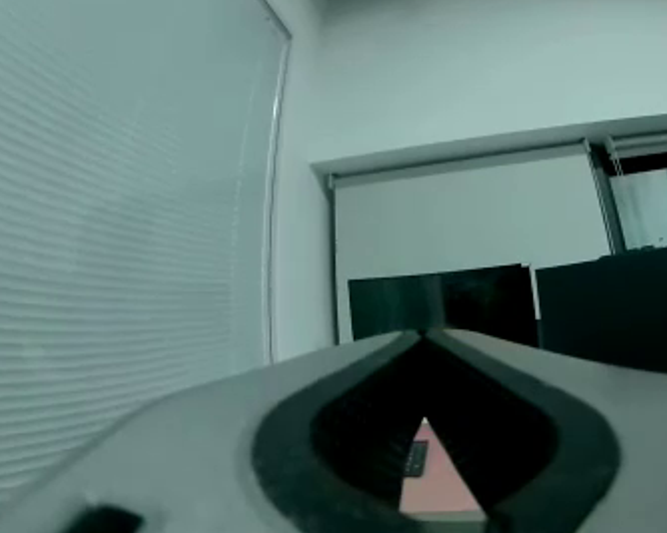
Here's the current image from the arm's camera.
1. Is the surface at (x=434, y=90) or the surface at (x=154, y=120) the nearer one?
the surface at (x=154, y=120)
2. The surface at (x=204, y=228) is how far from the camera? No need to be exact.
about 89 centimetres
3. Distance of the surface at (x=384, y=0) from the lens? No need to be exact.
about 129 centimetres
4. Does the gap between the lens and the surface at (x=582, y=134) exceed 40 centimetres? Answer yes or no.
yes
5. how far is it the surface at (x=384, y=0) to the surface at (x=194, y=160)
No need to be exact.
about 145 centimetres
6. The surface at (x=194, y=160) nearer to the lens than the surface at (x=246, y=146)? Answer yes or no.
yes
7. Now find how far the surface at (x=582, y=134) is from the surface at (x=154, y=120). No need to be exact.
about 158 centimetres
